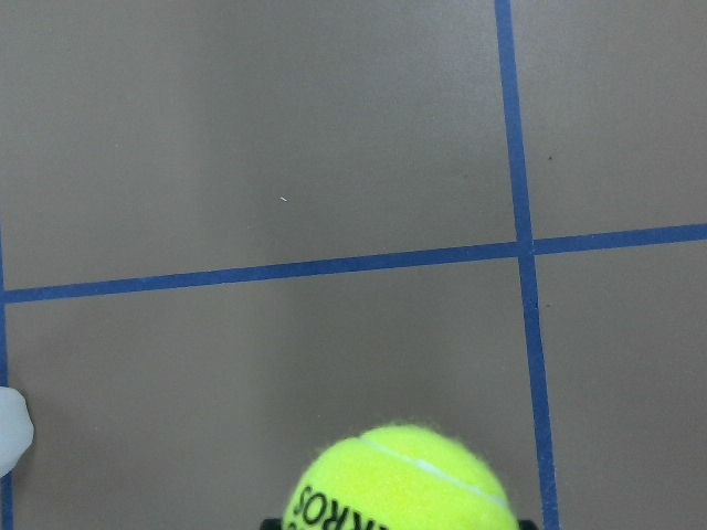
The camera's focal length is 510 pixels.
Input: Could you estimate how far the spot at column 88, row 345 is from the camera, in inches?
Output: 15.0
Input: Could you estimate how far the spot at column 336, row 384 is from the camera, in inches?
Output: 13.8
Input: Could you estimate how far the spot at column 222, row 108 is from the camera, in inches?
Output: 14.6
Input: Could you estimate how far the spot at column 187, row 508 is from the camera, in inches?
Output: 14.4
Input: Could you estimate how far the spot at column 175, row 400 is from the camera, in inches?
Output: 14.5
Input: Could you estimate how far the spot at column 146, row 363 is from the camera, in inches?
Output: 14.7
